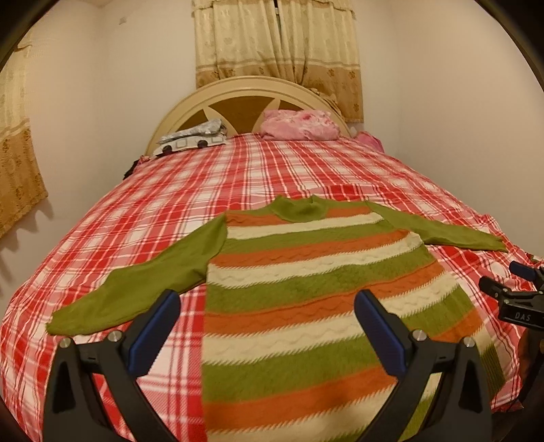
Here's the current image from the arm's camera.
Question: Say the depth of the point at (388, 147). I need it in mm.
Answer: Close to 1818 millimeters.

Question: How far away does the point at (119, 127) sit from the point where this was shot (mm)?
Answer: The depth is 1481 millimeters.

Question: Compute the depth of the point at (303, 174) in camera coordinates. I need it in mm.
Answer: Close to 717 millimeters.

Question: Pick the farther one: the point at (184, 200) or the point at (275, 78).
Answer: That's the point at (275, 78).

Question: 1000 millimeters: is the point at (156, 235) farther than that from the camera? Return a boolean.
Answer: False

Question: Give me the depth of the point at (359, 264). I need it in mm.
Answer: Depth: 316 millimeters.

